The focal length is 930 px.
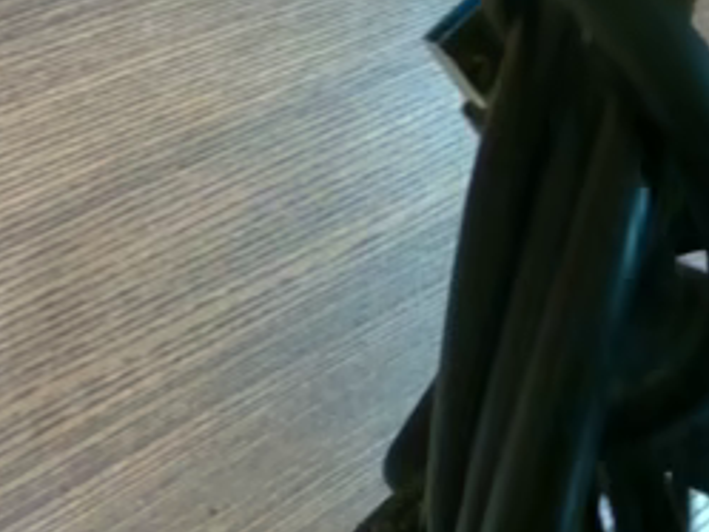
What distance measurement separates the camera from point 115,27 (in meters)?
0.267

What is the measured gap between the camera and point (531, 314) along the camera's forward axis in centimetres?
7.4

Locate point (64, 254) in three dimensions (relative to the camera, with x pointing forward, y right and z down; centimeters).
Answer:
(26.5, -7.9, -0.3)

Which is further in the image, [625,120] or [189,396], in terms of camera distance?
[189,396]

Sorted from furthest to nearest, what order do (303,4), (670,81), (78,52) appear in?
(303,4) > (78,52) > (670,81)

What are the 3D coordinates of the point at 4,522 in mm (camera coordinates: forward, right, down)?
(261, -93, 69)

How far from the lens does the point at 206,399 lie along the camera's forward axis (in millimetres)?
285

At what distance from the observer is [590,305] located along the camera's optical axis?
2.80 inches

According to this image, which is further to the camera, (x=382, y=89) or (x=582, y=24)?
(x=382, y=89)

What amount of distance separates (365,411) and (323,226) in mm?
63

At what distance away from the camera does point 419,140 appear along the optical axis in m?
0.314

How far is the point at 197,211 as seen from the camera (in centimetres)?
28.1

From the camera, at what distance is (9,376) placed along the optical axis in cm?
26.0

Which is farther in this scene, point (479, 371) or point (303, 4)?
point (303, 4)

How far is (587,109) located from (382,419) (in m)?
0.243

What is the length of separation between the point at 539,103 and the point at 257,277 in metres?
0.215

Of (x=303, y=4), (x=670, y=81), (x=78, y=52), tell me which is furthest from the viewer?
(x=303, y=4)

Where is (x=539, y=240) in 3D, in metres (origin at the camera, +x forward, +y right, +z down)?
(0.076, 0.016, -0.002)

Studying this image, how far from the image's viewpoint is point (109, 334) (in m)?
0.271

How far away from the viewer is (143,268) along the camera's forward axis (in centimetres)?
27.4

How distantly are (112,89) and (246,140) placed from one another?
0.041m

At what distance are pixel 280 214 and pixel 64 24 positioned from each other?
82 millimetres
